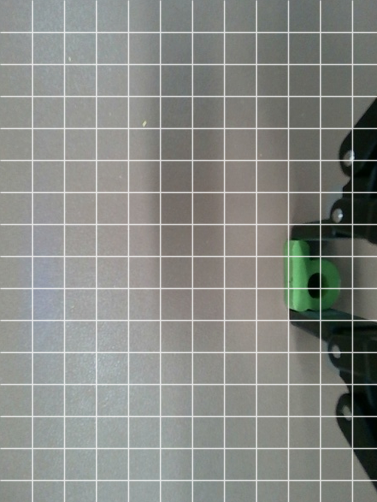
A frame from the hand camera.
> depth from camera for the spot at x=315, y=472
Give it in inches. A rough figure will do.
6 inches
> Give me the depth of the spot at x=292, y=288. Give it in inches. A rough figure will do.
6 inches
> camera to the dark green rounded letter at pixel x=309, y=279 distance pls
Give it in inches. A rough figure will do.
6 inches
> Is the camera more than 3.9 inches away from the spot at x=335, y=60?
Yes
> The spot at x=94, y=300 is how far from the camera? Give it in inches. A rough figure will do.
6 inches
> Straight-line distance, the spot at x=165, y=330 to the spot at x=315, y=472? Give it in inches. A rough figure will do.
4 inches
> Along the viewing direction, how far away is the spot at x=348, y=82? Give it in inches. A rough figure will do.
6 inches
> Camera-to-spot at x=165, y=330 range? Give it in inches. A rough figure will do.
6 inches
